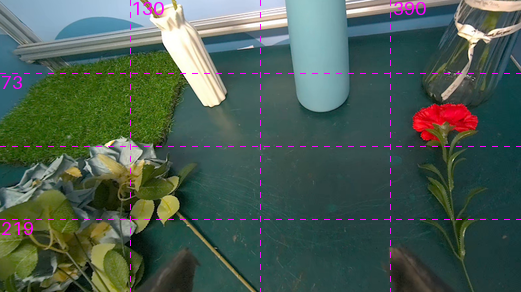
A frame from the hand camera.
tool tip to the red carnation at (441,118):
31.6 centimetres
